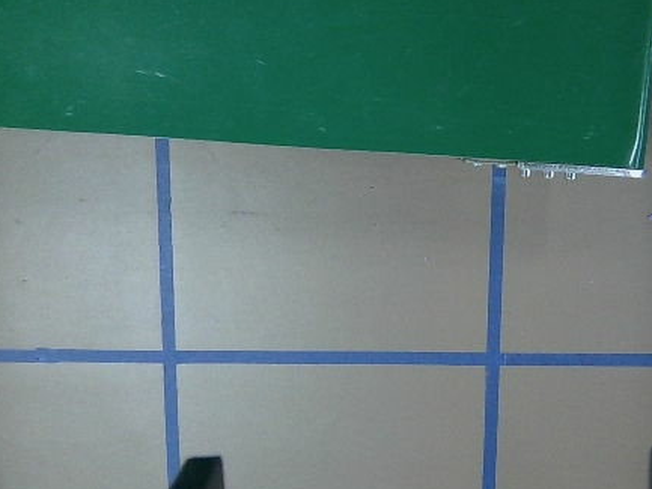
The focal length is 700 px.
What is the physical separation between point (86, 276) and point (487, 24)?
0.344 metres

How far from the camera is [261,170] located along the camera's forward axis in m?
0.513

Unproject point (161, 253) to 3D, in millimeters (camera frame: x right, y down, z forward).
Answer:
(-122, 6, 533)

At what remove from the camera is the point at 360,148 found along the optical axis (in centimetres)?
43.2

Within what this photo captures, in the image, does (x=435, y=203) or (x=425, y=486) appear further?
(x=425, y=486)

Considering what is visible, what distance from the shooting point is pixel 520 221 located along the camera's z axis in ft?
1.646

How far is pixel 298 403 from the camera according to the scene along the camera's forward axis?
0.546m

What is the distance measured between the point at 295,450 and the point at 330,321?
0.354ft

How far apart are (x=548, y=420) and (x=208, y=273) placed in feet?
0.926

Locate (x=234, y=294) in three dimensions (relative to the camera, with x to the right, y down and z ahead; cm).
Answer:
(-6.8, 3.7, 53.4)

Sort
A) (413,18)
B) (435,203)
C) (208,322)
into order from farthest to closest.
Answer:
(208,322) > (435,203) > (413,18)

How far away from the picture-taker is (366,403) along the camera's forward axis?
54.1cm

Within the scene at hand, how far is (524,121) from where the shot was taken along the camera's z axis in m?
0.420

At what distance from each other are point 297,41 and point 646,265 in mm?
300

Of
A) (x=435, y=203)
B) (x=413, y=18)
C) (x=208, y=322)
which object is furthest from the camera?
(x=208, y=322)

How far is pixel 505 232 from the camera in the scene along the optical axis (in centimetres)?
50.4

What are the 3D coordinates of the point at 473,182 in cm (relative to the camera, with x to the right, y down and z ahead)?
(10.8, -4.5, 50.0)

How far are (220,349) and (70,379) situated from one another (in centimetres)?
12.0

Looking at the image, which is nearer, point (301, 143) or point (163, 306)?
point (301, 143)

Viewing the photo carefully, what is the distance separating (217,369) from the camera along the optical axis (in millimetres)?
547

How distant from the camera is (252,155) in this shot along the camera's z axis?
512 millimetres

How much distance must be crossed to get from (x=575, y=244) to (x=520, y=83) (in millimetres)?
146

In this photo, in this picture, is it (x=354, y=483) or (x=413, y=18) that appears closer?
(x=413, y=18)
